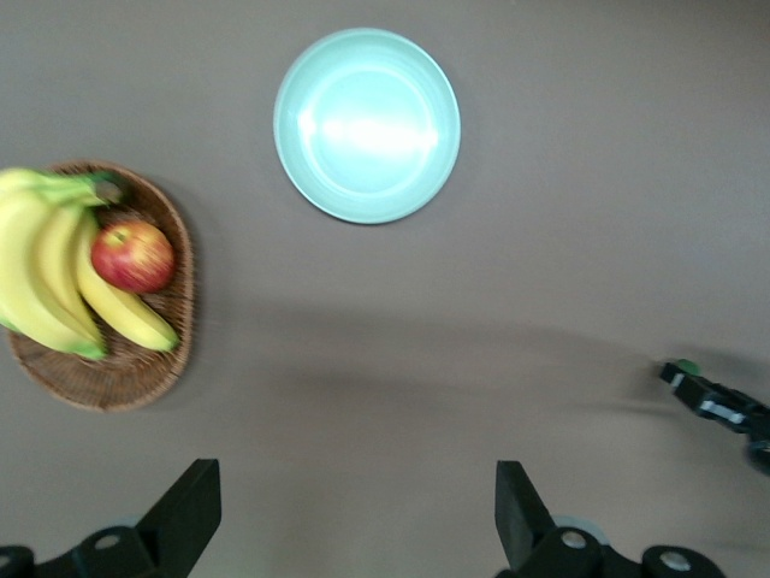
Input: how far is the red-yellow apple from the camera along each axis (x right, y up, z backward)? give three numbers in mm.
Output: (-258, 41, -467)
